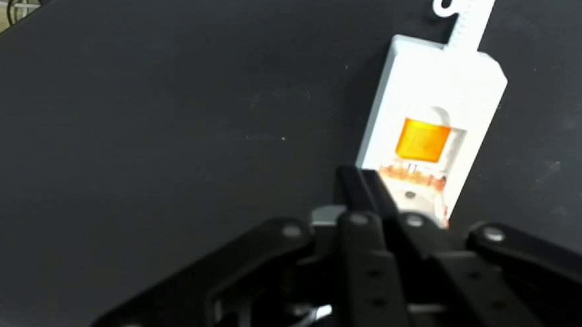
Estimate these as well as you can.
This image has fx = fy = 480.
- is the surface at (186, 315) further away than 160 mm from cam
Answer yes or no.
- No
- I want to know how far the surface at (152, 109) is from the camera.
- The depth is 288 mm.
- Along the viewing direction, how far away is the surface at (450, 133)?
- 230 mm or so.
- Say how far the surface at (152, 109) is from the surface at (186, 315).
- The distance is about 216 mm.
